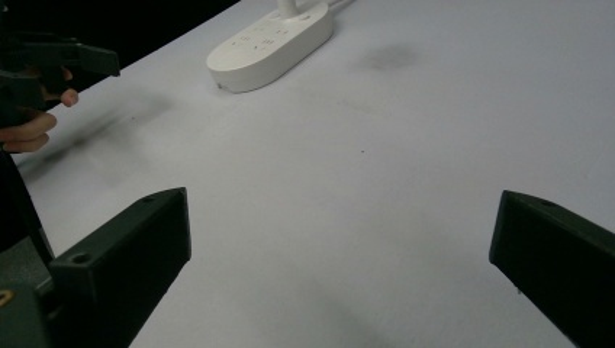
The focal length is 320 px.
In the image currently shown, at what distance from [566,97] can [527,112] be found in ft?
0.097

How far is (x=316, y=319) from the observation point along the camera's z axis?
168mm

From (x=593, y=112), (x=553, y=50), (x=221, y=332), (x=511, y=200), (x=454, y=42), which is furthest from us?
(x=454, y=42)

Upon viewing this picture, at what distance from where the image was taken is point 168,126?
0.354 metres

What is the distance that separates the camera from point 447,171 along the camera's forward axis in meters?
0.210

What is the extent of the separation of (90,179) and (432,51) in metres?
0.374

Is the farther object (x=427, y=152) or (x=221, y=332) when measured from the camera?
(x=427, y=152)

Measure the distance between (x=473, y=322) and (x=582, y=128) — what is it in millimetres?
153

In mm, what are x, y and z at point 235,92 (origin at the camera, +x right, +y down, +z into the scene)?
(-81, -93, 360)

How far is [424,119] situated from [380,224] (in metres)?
0.104

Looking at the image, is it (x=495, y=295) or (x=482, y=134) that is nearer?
(x=495, y=295)

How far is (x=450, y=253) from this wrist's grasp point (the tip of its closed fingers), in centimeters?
10.0

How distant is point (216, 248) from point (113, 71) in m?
0.240

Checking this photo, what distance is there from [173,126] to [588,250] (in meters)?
0.361

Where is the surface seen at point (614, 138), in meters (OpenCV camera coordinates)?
(0.189, -0.022, 0.193)

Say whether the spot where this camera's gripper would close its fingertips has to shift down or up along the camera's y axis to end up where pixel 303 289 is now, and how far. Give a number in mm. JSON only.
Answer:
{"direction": "down", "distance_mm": 60}

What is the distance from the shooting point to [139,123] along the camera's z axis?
14.96 inches

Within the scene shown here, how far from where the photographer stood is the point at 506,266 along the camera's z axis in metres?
0.084

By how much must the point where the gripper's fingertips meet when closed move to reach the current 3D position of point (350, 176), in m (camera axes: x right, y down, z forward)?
(0.023, -0.005, 0.118)

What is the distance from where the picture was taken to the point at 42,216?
11.90 inches

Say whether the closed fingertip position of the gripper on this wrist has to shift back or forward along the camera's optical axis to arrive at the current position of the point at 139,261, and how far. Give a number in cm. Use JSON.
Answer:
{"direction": "back", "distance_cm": 4.2}

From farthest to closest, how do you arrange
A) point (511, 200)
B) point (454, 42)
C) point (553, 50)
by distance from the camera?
point (454, 42) > point (553, 50) > point (511, 200)

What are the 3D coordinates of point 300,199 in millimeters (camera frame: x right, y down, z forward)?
(-4, 19, 229)

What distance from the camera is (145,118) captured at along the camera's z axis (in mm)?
385

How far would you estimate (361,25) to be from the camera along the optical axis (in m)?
0.402

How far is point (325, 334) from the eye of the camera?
6.38 inches

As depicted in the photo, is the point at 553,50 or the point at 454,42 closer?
the point at 553,50
